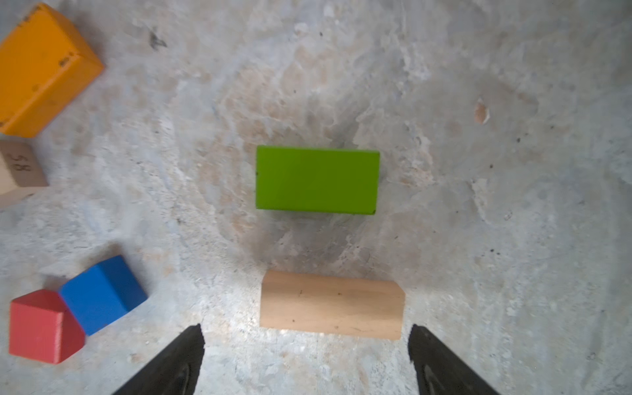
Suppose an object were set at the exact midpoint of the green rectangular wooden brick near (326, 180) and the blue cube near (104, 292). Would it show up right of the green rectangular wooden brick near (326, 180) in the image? no
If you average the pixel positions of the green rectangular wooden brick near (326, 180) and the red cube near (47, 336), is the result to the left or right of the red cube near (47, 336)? right
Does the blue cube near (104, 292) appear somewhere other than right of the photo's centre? yes
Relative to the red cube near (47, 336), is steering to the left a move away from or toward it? toward
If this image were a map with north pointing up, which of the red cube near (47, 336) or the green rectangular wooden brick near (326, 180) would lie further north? the green rectangular wooden brick
